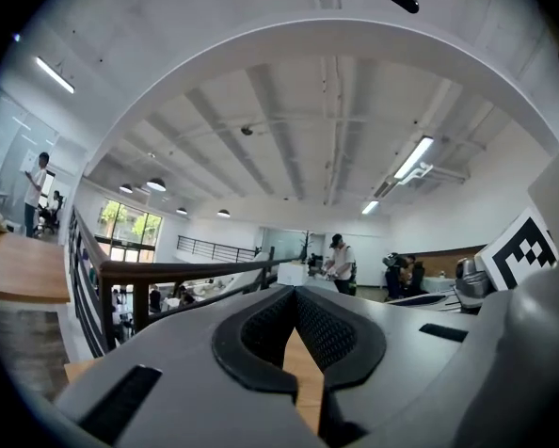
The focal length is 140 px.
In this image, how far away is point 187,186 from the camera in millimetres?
5281

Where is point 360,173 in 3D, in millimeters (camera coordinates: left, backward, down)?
(-2119, -3237, -1313)

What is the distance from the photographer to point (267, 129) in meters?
2.431

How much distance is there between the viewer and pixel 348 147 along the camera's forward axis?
251.0 centimetres

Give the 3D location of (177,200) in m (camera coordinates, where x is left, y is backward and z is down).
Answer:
(4.814, -5.905, -1.036)

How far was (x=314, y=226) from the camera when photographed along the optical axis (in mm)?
5380

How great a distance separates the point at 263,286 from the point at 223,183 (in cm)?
447.2

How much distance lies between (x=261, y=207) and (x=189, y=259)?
4022mm

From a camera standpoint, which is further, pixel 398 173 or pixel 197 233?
pixel 197 233

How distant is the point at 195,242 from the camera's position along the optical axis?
19.559 feet

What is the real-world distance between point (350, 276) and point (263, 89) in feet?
10.735

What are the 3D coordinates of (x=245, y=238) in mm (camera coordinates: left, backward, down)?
(1431, -5849, 612)

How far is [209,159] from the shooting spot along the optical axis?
12.836 feet

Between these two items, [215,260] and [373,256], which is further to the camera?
[215,260]

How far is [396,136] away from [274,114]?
2.278m

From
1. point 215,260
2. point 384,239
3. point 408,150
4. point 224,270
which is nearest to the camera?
point 224,270

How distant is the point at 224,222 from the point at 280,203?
8.551 ft

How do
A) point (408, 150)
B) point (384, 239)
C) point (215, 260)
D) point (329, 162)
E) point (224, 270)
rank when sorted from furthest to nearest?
point (215, 260), point (384, 239), point (329, 162), point (408, 150), point (224, 270)

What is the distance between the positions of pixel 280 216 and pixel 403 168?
14.788 feet

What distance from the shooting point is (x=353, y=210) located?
5.091 meters

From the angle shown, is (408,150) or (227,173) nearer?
(408,150)

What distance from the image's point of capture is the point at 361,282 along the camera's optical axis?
14.394 feet

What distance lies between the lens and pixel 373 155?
2.510 metres
